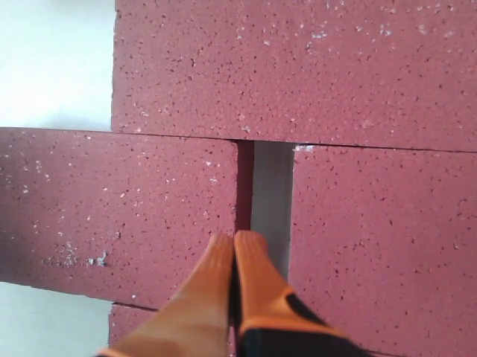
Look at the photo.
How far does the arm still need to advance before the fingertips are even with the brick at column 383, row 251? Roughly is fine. Estimated 8 cm.
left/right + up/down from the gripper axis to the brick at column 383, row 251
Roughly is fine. Move the gripper 9 cm to the right and 5 cm down.
